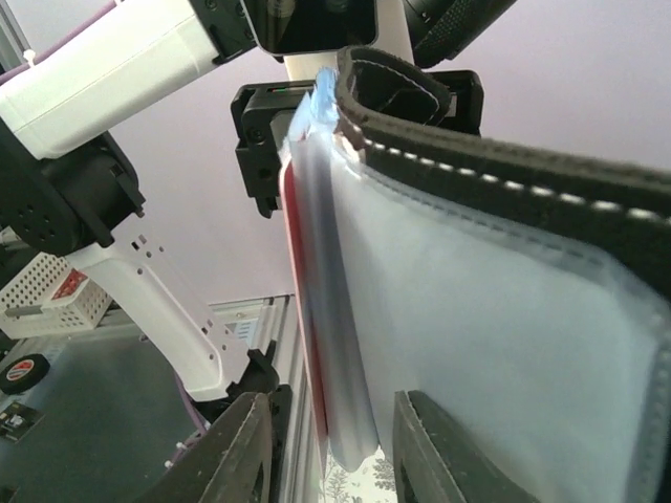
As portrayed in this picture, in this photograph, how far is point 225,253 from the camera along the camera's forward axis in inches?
30.35

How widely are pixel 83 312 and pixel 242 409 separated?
2.886 feet

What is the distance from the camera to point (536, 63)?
582 mm

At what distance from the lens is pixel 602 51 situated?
0.571m

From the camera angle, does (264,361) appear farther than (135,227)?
Yes

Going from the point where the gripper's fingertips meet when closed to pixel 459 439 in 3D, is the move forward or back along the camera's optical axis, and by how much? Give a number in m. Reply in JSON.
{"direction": "back", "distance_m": 0.027}

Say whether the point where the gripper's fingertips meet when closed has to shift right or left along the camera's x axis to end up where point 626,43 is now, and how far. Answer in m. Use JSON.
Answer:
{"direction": "right", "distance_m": 0.363}

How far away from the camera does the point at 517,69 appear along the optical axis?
1.924 feet

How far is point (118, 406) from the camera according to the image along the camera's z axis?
667 mm

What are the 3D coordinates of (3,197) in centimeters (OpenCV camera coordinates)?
(-25.3, -4.1, 33.6)

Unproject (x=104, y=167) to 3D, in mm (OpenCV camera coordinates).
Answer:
(-193, -70, 370)

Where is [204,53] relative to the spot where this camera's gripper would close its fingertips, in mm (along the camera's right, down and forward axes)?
(-76, -148, 163)

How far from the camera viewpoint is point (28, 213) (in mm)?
339

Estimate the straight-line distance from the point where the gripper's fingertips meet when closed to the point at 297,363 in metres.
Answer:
0.598

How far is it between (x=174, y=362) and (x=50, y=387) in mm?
448

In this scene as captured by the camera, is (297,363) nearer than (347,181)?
No

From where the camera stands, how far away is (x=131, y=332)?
0.814 metres

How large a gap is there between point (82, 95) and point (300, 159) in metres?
0.275

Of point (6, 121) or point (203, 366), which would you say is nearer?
point (6, 121)

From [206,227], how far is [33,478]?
0.422 metres

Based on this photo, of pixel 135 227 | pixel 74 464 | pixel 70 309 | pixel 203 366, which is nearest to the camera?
pixel 135 227

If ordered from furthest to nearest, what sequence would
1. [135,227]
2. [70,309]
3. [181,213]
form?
[70,309] → [181,213] → [135,227]

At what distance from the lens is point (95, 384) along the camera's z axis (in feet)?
2.359

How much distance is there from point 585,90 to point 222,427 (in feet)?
2.215

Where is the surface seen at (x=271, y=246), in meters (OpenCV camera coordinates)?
(-0.110, -0.008, 0.761)

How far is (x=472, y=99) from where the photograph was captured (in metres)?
0.174

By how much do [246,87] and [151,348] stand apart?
0.685 m
